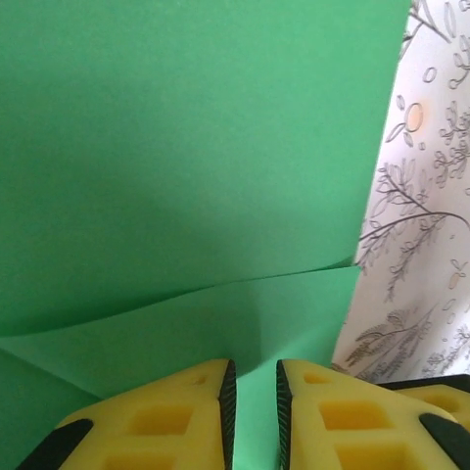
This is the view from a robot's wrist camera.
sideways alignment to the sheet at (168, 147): Left by 16 mm
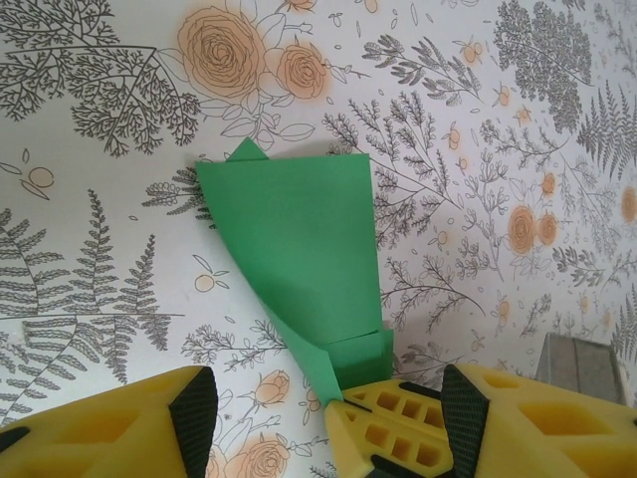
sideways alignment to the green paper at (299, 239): Left by 13 mm
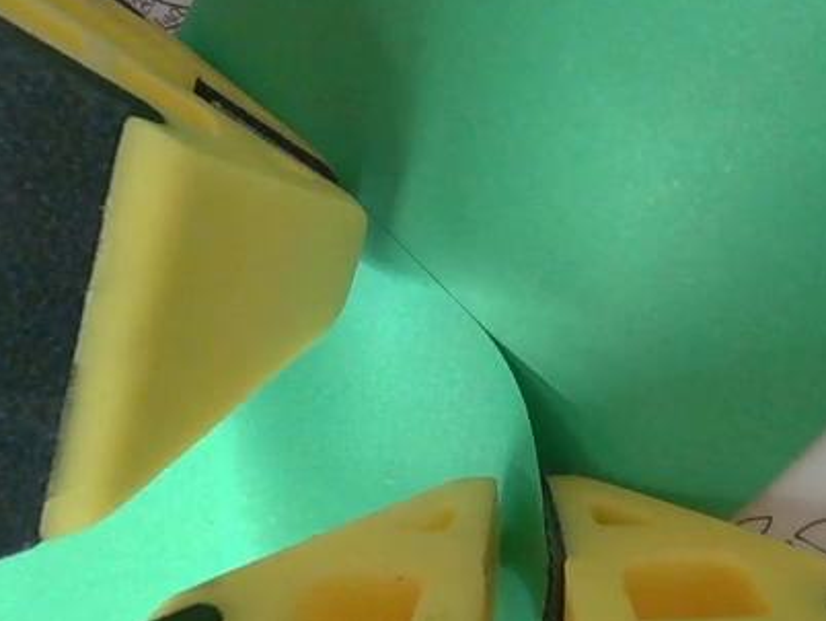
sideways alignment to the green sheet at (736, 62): Right by 21 mm
